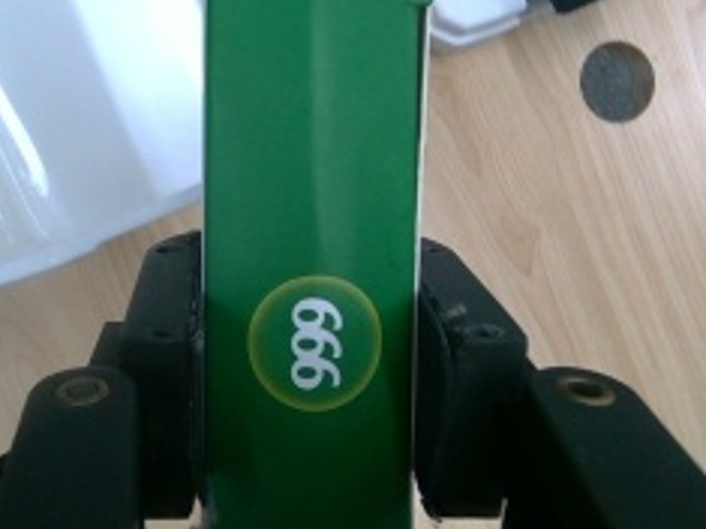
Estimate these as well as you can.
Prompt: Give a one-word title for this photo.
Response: Grasp

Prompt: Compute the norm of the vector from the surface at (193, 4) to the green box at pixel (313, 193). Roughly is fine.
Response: 0.31 metres.

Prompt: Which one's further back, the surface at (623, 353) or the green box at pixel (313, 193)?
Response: The surface at (623, 353).

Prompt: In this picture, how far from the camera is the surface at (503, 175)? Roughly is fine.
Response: 0.41 metres.

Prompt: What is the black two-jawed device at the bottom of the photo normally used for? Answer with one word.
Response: Gripping

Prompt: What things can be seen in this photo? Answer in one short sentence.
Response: A green box marked 999 is held between black gripper jaws above a wood-grain surface with a dark round spot, with white plastic objects near the top.

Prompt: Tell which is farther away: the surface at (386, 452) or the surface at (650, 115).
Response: The surface at (650, 115).

